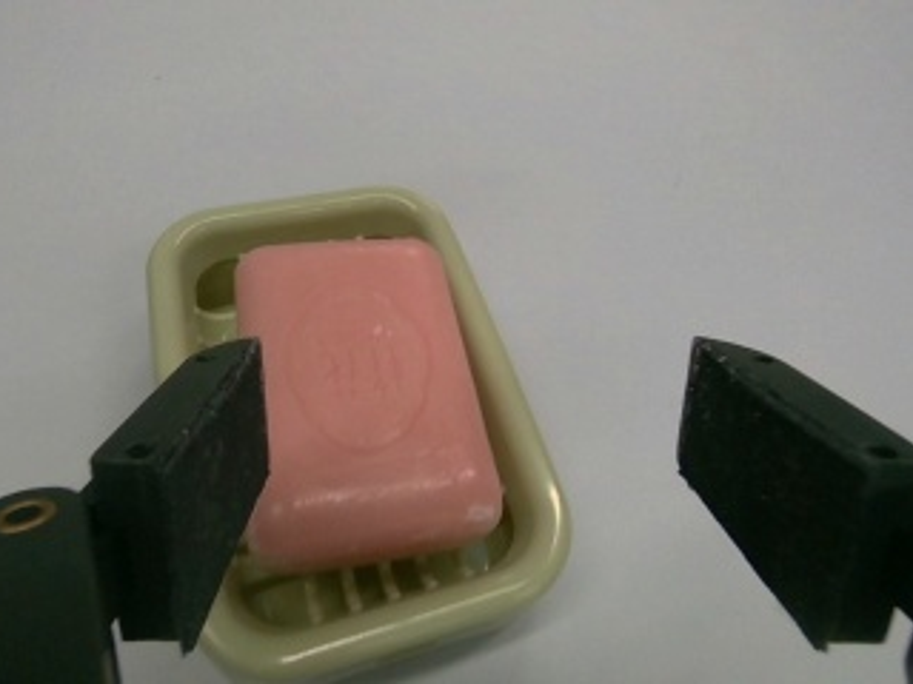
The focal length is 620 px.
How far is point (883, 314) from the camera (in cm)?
22.1
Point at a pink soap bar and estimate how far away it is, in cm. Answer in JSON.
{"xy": [383, 483], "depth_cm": 12.5}
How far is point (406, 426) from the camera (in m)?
0.131
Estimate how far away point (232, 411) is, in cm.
8.3
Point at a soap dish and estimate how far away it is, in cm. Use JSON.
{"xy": [318, 625], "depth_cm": 12.4}
